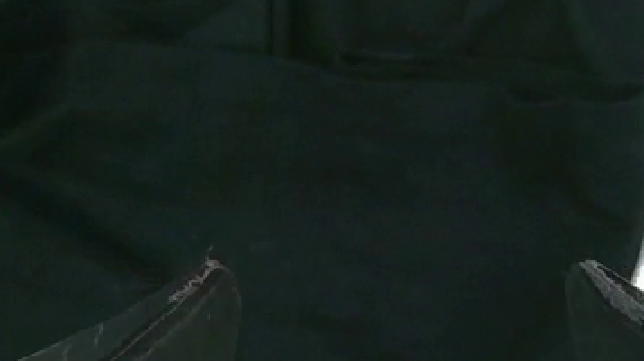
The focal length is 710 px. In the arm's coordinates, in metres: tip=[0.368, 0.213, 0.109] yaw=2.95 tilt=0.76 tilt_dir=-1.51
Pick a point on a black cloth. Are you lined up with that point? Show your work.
Black cloth: at (317, 22)
Going straight down, the gripper lands at: (465, 210)
Offset right in the picture ≈ -0.050 m
Offset up in the picture ≈ 0.063 m
Picture right, in the arm's axes = (cos(yaw), sin(yaw)) = (cos(2.95), sin(2.95)) = (-0.982, 0.190)
Picture up, in the arm's axes = (-sin(yaw), cos(yaw)) = (-0.190, -0.982)
Move = offset right × picture right + offset up × picture up = -0.050 × (-0.982, 0.190) + 0.063 × (-0.190, -0.982) = (0.037, -0.071) m
New position = tip + move = (0.368, 0.213) + (0.037, -0.071) = (0.405, 0.142) m
Length of the move = √(0.037² + (-0.071)²) = 0.080 m
Lined up (within 0.02 m)? 0.080 ≥ 0.02, so no
